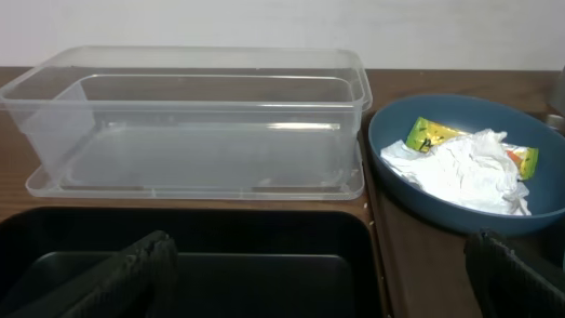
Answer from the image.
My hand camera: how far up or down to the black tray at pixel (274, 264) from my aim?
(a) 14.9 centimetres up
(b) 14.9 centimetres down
(b) 14.9 centimetres down

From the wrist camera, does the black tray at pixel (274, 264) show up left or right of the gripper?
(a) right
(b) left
(b) left

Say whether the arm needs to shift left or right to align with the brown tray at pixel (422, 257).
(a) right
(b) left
(a) right

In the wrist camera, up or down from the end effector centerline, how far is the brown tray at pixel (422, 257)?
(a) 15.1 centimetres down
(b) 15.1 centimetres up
(a) 15.1 centimetres down

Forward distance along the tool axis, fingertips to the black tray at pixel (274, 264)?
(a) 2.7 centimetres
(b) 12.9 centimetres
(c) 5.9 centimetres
(b) 12.9 centimetres

